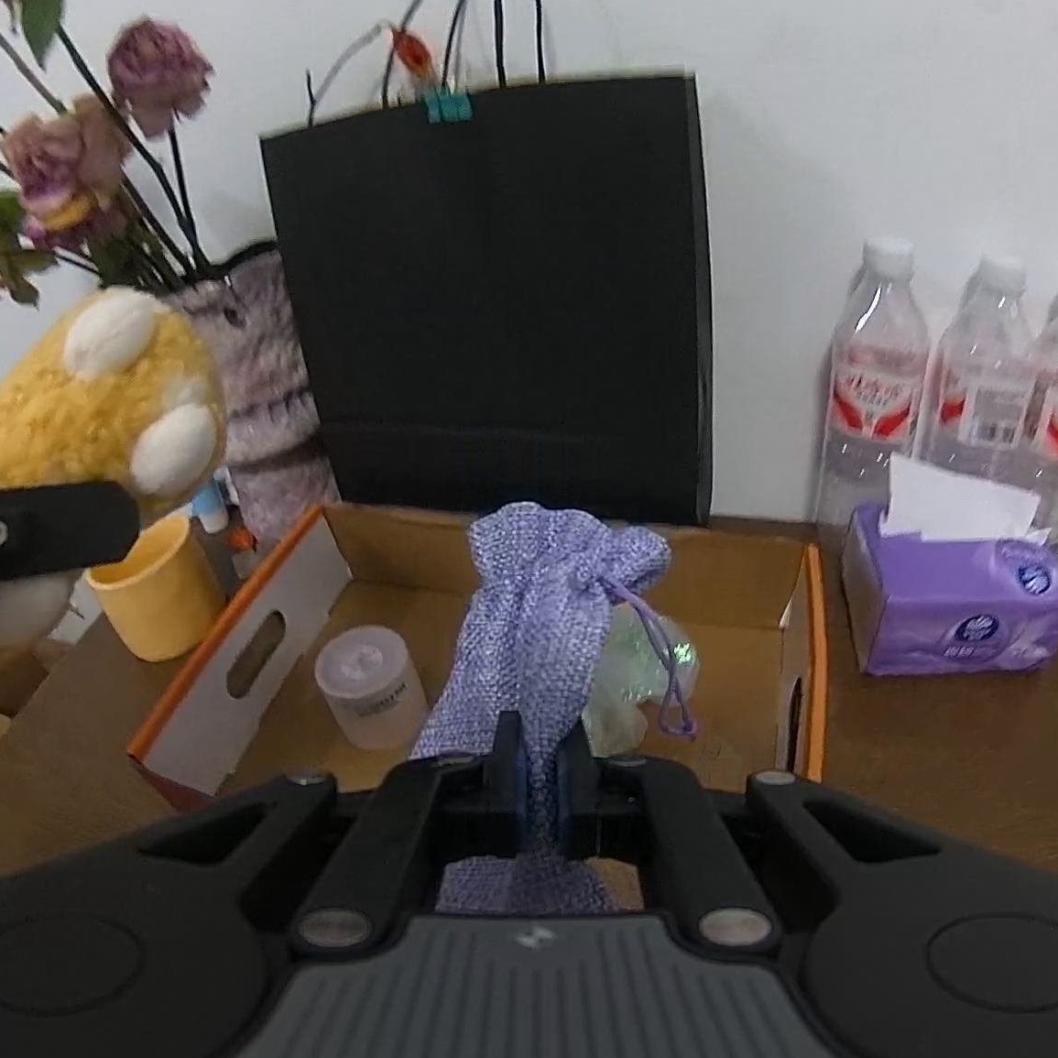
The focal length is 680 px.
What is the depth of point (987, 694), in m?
0.349
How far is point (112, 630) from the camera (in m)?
0.503
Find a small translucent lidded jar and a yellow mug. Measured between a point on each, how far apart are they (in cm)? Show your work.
Small translucent lidded jar: pixel (368, 685), depth ≈ 35.8 cm
Yellow mug: pixel (158, 589), depth ≈ 43.7 cm
Gap across the image ≈ 18.7 cm
Depth gap = 43.7 - 35.8 = 7.9 cm
Straight-line distance = √(gap across the image² + depth gap²) = √(18.7² + 7.9²) = 20.3 cm
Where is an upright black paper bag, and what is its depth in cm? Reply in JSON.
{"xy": [487, 300], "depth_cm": 35.3}
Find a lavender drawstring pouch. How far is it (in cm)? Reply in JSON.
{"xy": [538, 621], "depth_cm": 14.8}
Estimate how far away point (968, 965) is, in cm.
4.3
